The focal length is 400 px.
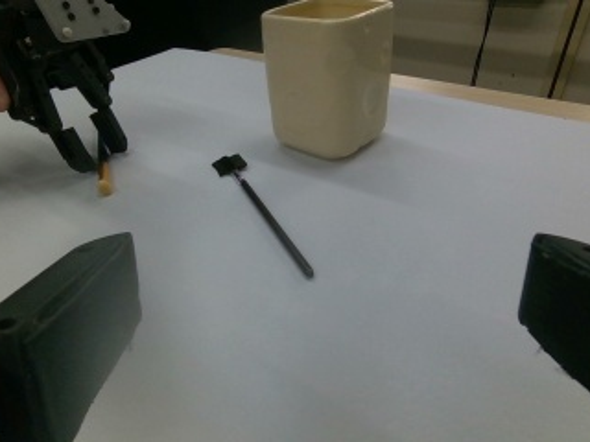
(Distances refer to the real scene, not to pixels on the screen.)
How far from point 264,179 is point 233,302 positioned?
12.7 cm

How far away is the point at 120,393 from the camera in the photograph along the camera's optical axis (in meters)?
0.182

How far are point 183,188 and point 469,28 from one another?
1375 mm

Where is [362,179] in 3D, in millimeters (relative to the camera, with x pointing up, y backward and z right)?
(32, -310, 52)

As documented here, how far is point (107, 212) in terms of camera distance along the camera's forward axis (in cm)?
29.9

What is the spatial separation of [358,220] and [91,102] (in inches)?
10.08

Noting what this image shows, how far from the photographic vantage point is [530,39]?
1273 millimetres

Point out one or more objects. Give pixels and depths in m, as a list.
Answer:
- black brush [271, 221]: 0.269 m

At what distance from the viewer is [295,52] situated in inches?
11.47

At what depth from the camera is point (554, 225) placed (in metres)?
0.252

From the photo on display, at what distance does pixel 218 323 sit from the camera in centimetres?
21.0

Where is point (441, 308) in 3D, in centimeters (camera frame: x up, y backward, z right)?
(-4.5, -20.7, 7.6)

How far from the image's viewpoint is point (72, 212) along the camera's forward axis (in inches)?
11.91

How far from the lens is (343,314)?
209mm

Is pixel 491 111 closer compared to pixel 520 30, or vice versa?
pixel 491 111

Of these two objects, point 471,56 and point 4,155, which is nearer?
point 4,155

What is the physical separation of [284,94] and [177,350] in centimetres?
21.2

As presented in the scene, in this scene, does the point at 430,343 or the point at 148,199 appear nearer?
the point at 430,343
